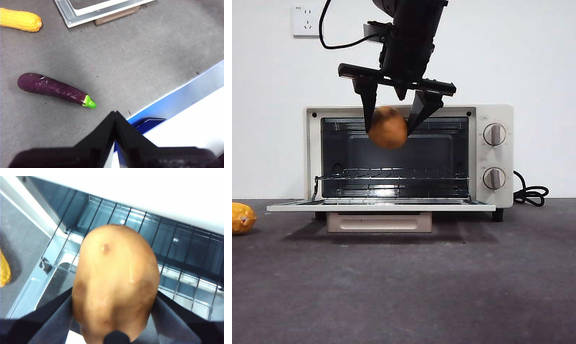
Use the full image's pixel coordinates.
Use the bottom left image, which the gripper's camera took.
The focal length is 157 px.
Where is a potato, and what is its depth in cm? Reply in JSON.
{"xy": [116, 282], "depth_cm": 8.5}
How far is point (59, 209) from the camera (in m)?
0.218
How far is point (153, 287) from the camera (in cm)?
9.8
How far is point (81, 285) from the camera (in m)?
0.093
